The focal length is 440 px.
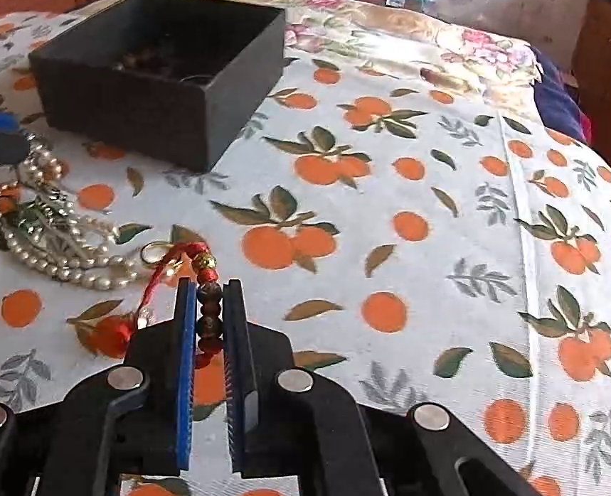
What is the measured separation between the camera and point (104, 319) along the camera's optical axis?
0.172 metres

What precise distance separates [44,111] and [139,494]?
0.785ft

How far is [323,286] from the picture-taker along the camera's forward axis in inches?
7.87

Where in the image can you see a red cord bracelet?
(162, 276)

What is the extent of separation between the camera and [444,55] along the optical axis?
1.116 metres

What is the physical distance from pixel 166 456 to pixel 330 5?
1412 mm

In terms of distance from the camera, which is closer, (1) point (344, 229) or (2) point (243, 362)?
(2) point (243, 362)

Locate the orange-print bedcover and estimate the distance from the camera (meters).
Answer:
(390, 205), 0.240 meters

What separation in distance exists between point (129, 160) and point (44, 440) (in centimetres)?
20.4

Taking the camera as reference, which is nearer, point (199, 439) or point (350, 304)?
point (199, 439)

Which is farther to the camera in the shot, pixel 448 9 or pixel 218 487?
pixel 448 9

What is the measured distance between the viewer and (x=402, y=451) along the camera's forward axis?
0.074 meters

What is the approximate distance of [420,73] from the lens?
0.993 m

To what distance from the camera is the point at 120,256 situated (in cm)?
19.4

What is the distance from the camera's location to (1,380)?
5.64 inches

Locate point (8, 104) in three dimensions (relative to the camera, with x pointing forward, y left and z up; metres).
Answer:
(0.263, 0.223, 0.105)

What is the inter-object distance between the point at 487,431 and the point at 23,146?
0.832 ft

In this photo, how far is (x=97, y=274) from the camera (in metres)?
0.185

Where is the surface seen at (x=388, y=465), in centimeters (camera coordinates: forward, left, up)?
(7.5, -1.7, -4.1)
